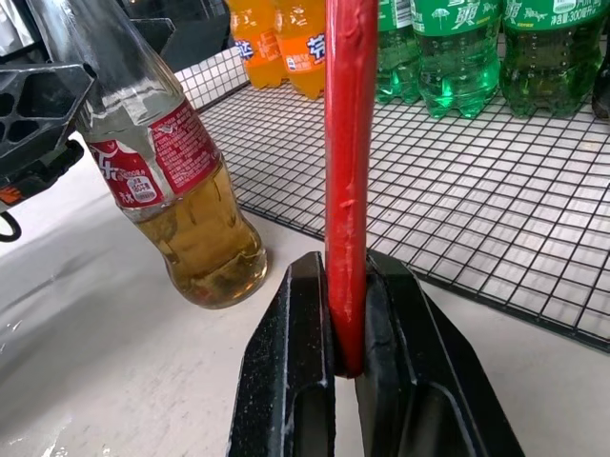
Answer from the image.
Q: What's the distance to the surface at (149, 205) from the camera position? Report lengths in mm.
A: 171
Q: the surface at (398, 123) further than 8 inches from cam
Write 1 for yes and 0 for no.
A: 1
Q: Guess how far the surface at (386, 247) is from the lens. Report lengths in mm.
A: 205
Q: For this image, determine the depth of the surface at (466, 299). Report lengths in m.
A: 0.167
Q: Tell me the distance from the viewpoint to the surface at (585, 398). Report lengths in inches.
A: 4.8
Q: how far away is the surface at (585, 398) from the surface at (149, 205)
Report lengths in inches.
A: 7.2
